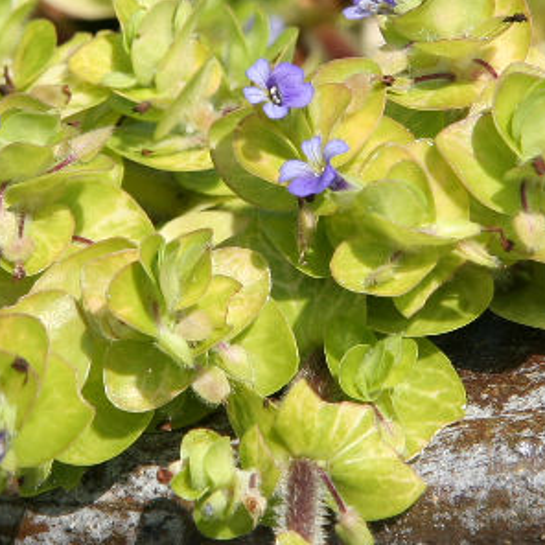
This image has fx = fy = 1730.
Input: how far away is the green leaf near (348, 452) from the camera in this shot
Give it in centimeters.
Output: roughly 22.2cm
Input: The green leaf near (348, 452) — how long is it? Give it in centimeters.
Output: roughly 2.1cm
